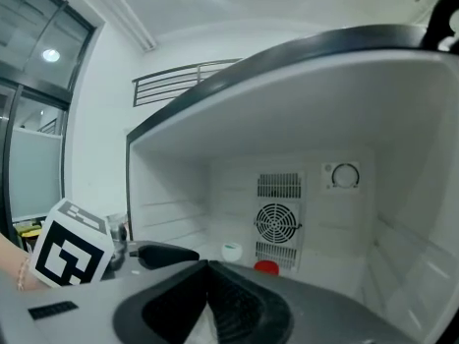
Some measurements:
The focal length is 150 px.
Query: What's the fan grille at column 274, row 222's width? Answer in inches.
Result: About 3.3 in.
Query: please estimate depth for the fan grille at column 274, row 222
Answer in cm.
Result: About 27.4 cm.
